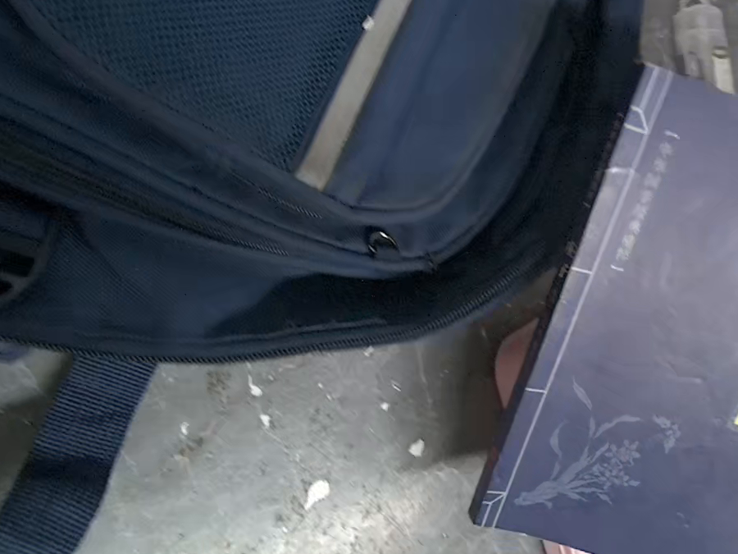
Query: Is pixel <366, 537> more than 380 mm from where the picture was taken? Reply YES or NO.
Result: NO
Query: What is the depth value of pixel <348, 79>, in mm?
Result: 186 mm
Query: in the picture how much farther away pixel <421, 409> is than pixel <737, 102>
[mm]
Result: 93 mm
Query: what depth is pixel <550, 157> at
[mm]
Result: 239 mm
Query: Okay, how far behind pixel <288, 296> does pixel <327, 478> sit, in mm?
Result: 38 mm
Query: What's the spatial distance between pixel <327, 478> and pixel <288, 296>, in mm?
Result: 85 mm
